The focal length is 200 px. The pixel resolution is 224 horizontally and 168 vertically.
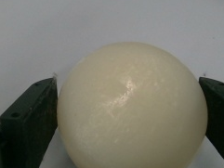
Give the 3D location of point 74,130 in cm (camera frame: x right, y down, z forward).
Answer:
(-1.4, 1.7, 7.5)

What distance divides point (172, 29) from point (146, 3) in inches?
1.21

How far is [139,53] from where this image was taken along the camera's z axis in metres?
0.084

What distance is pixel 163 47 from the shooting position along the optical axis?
14.1cm

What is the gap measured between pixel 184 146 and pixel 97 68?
0.044m

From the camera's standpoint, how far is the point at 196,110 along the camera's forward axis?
8.0cm

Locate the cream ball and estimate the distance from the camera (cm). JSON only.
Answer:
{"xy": [132, 114], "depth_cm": 7.3}

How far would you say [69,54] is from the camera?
5.32 inches

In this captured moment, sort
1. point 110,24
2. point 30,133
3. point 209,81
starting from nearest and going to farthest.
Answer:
point 30,133, point 209,81, point 110,24

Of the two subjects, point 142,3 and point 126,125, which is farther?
point 142,3

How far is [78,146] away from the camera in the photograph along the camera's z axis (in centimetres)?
7.3

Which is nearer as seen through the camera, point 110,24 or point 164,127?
point 164,127

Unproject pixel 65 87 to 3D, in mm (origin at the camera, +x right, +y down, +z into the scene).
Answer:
(-20, 2, 85)

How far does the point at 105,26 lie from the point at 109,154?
10.1cm

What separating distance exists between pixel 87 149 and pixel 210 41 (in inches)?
4.74

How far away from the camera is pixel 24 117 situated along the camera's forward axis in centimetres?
6.6

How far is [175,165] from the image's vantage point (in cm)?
7.4

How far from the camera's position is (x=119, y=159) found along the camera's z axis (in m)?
0.070
